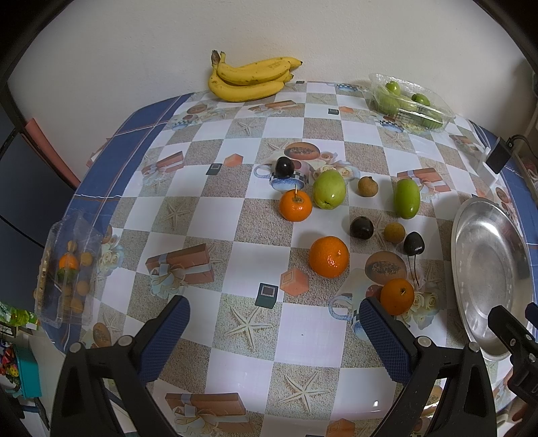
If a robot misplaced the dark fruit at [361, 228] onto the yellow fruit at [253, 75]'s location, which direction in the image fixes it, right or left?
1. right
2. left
1
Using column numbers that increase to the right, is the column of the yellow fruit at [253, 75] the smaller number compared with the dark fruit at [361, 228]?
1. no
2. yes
2
